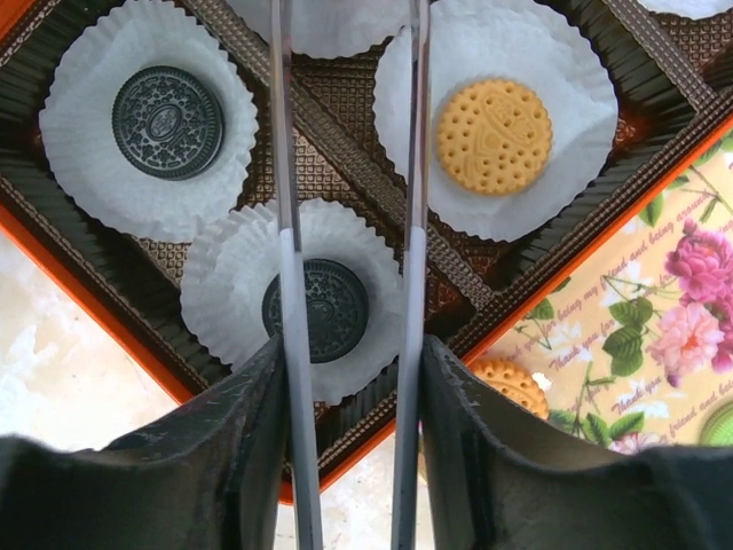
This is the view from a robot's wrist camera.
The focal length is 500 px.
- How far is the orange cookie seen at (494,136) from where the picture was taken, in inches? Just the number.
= 8.1
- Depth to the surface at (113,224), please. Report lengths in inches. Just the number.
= 8.2
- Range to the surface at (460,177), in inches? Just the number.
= 8.1
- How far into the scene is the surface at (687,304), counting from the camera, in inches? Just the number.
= 8.6
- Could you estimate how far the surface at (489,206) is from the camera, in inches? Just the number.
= 8.3
